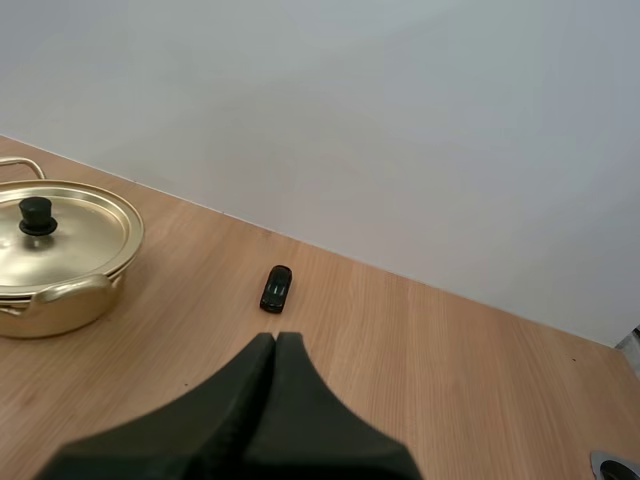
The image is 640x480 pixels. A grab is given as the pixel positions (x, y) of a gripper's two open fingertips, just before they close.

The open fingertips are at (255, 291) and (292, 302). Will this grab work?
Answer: Yes

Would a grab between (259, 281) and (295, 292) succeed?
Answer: Yes

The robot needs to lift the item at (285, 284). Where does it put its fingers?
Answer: [[256, 285], [295, 297]]

